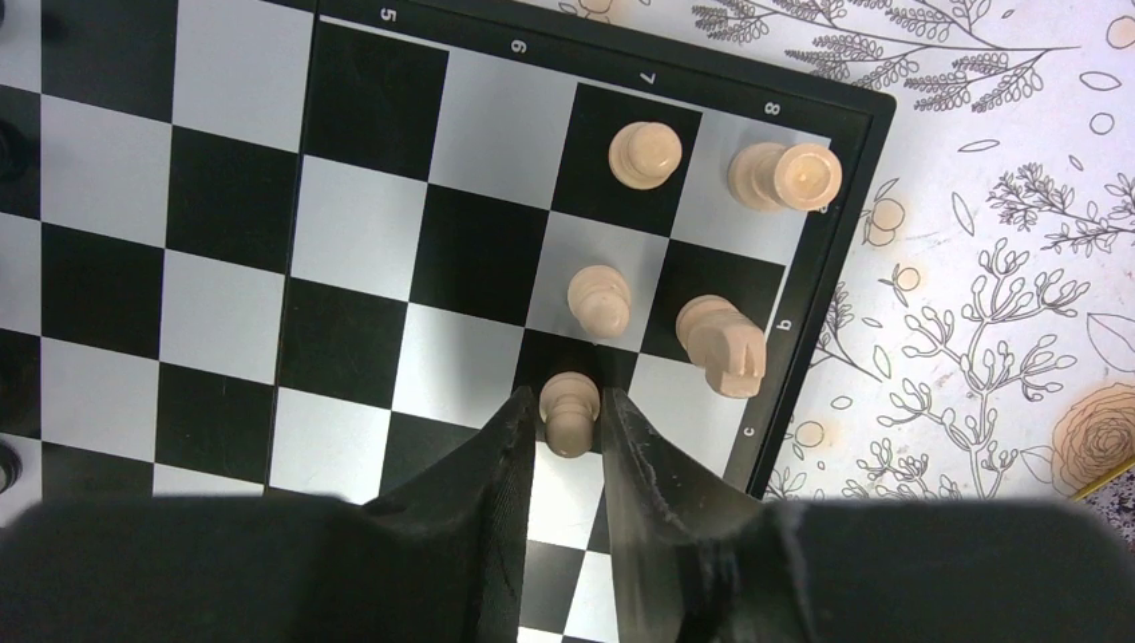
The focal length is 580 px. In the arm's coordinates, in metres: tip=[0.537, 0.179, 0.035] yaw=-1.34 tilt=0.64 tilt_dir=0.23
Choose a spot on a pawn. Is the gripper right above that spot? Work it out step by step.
Pawn: at (569, 395)
Going straight down, the gripper lands at: (569, 399)
Offset right in the image ≈ 0.000 m
Offset up in the image ≈ 0.001 m
Image right, in the arm's axes = (cos(yaw), sin(yaw)) = (cos(-1.34), sin(-1.34)) = (0.229, -0.973)
Image up, in the arm's axes = (-sin(yaw), cos(yaw)) = (0.973, 0.229)
Move = offset right × image right + offset up × image up = 0.000 × (0.229, -0.973) + 0.001 × (0.973, 0.229) = (0.001, 0.000) m
Goal = tip + move = (0.537, 0.179) + (0.001, 0.000) = (0.538, 0.179) m
Distance to move = √(0.001² + 0.000²) = 0.001 m
Lined up (within 0.02 m)? 0.001 < 0.02, so yes
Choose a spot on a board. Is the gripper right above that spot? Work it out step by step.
Board: at (305, 221)
Going straight down, the gripper lands at: (569, 399)
Offset right in the image ≈ -0.067 m
Offset up in the image ≈ 0.046 m
Image right, in the arm's axes = (cos(yaw), sin(yaw)) = (cos(-1.34), sin(-1.34)) = (0.229, -0.973)
Image up, in the arm's axes = (-sin(yaw), cos(yaw)) = (0.973, 0.229)
Move = offset right × image right + offset up × image up = -0.067 × (0.229, -0.973) + 0.046 × (0.973, 0.229) = (0.029, 0.076) m
Goal = tip + move = (0.537, 0.179) + (0.029, 0.076) = (0.566, 0.255) m
Distance to move = √(0.029² + 0.076²) = 0.081 m
Lined up (within 0.02 m)? 0.081 ≥ 0.02, so no
